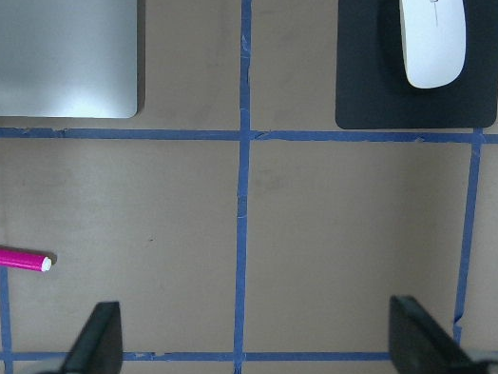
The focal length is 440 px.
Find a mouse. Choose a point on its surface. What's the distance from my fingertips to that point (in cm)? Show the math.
Where the fingertips would meet: pixel (252, 308), depth ≈ 16.0 cm
Mouse: pixel (431, 9), depth ≈ 40.6 cm
Ahead = object depth − fingertip depth = 40.6 − 16.0 = 24.6 cm
Right of the fingertips ≈ 18.4 cm
Down from the fingertips ≈ -18.7 cm
Total distance = √(ahead² + right² + down²) = √(24.6² + 18.4² + (-18.7)²) = 36.0 cm
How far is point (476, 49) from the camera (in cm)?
43.5
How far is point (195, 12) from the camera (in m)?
0.423
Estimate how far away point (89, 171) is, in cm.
44.2
